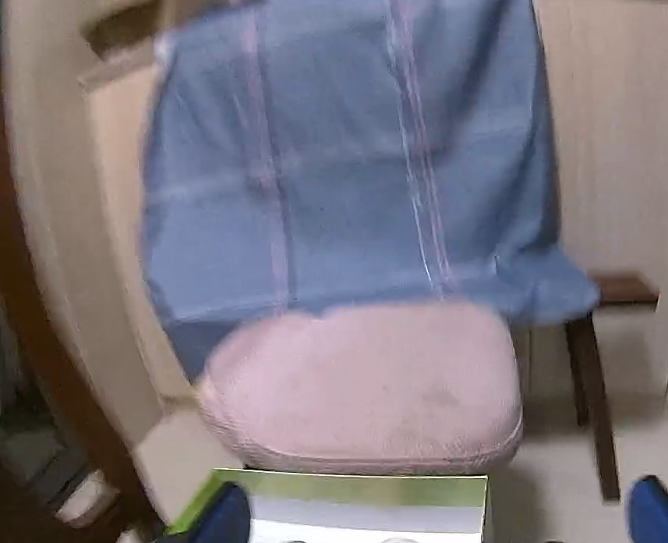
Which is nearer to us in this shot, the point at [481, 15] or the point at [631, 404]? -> point at [481, 15]
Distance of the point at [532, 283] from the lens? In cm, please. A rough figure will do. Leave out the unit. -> 86
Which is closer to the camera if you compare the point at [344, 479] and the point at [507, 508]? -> point at [344, 479]
